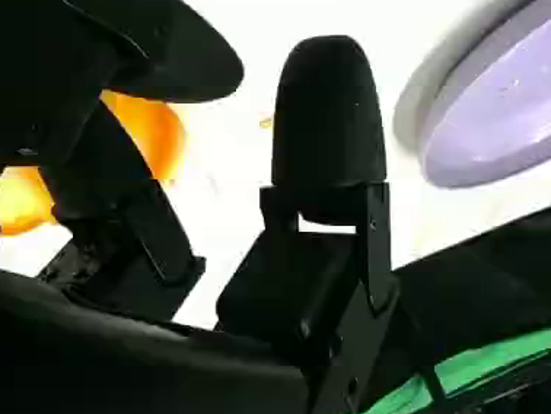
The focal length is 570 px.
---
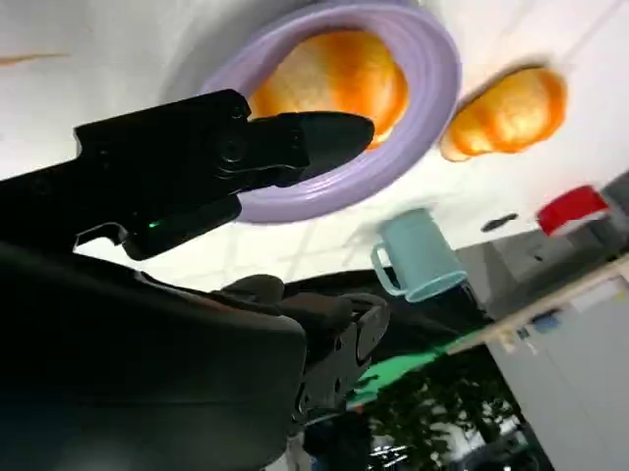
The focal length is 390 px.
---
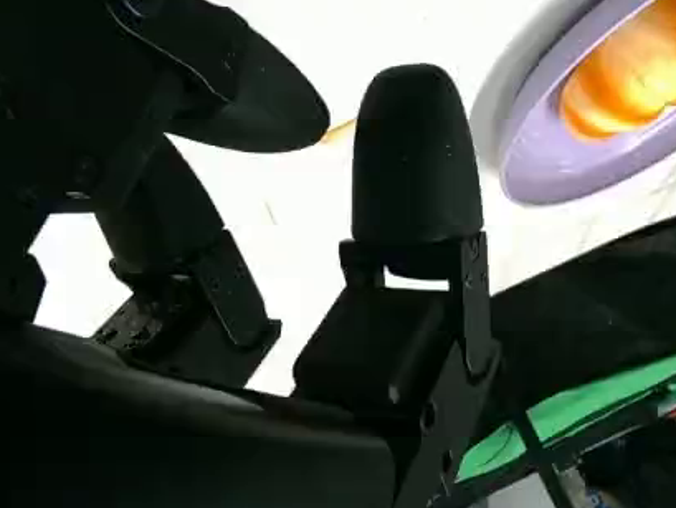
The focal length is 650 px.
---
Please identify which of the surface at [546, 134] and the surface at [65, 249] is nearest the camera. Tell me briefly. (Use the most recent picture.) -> The surface at [65, 249], by the look of it.
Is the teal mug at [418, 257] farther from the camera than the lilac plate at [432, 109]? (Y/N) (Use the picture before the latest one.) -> Y
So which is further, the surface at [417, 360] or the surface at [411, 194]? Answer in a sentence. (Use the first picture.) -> The surface at [417, 360] is more distant.
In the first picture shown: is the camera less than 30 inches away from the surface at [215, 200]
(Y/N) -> Y
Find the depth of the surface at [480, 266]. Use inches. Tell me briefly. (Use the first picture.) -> Looks like 38.2 inches.
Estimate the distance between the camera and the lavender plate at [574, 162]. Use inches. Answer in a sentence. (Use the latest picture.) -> The lavender plate at [574, 162] sits about 15.8 inches away.
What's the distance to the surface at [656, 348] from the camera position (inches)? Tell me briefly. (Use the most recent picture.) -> Roughly 37.2 inches from the viewpoint.
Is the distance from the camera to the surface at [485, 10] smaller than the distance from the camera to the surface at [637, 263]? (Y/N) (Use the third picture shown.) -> Y
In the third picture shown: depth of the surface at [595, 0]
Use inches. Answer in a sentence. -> Its depth is about 11.3 inches.
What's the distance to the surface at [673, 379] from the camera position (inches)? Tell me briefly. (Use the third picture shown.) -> Looks like 46.0 inches.
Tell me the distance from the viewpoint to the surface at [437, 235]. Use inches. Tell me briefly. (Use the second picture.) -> Around 18.0 inches.
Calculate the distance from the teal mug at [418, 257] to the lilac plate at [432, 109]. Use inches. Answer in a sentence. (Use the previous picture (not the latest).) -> My estimate is 7.9 inches.
